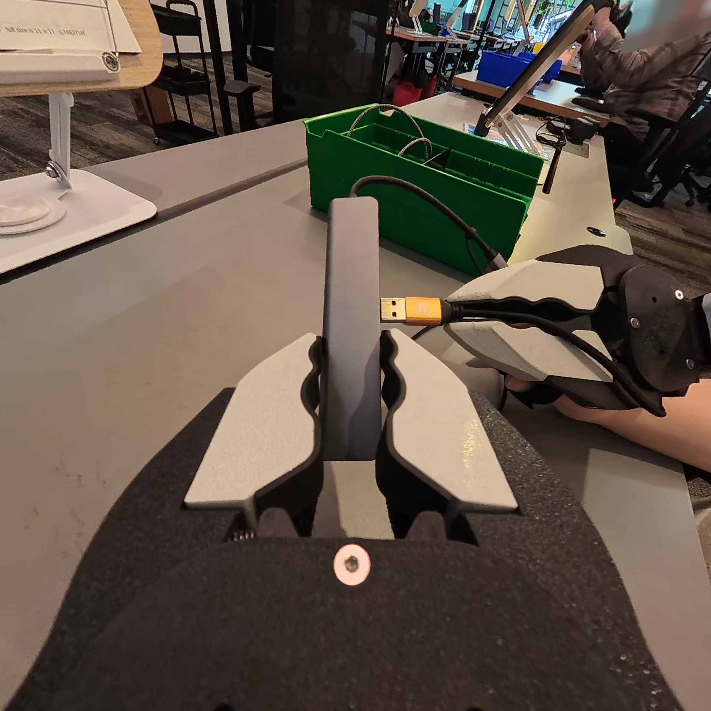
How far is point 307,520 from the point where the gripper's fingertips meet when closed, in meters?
0.119

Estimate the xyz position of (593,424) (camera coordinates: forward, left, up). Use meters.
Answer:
(0.269, -0.215, -0.063)

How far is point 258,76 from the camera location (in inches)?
155.60

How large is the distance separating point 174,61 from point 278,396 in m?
5.610

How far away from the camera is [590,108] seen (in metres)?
1.491

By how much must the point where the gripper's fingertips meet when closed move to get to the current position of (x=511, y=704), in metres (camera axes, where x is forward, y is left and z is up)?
(-0.107, -0.020, -0.052)

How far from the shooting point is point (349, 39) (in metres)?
1.229

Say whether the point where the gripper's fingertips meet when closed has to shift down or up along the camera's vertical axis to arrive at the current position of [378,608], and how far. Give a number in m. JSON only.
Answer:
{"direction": "down", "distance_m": 0.046}

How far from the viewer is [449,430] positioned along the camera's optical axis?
0.261ft

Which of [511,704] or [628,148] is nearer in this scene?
[511,704]

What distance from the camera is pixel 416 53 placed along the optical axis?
3390 millimetres

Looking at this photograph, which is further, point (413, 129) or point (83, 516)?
point (413, 129)

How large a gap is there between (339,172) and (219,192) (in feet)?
0.586

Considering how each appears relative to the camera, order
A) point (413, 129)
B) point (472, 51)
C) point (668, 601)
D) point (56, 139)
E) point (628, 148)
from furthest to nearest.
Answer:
point (472, 51), point (628, 148), point (413, 129), point (56, 139), point (668, 601)

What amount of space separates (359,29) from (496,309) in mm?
1676

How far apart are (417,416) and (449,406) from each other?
0.42 inches

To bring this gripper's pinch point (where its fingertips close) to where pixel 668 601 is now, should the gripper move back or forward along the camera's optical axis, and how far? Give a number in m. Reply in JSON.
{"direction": "forward", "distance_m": 0.042}

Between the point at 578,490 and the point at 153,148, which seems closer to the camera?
the point at 578,490

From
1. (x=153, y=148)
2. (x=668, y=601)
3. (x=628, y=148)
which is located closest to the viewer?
(x=668, y=601)

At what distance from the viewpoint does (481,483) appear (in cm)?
6.6

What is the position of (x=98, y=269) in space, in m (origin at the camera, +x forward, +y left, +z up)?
(0.289, 0.249, 0.083)

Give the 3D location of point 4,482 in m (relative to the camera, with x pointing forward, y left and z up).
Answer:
(0.170, 0.200, -0.072)

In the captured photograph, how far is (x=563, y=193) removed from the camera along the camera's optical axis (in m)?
0.770

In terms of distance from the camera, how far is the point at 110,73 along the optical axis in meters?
0.254

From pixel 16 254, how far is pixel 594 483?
0.538 meters

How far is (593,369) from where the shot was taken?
0.155 meters

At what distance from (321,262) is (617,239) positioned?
57.1 cm
